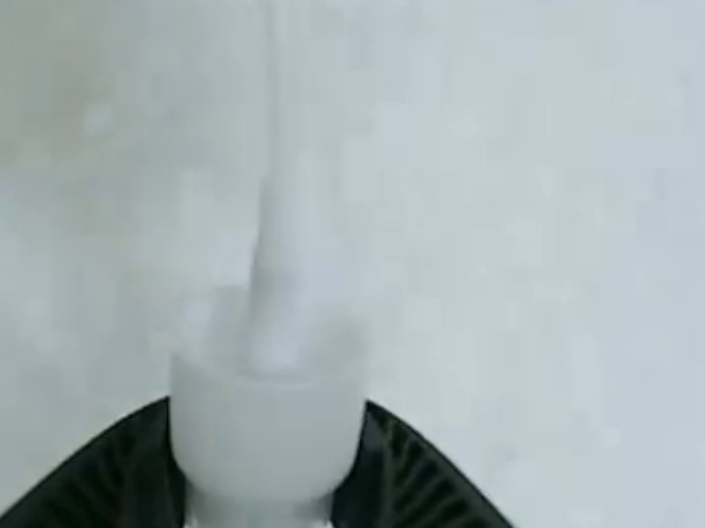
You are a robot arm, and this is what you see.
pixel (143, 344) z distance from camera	167 millimeters.
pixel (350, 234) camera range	162 millimeters.
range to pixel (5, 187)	155 millimeters.
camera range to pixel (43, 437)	173 millimeters.
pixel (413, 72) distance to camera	153 millimeters.
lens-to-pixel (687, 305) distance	170 millimeters.
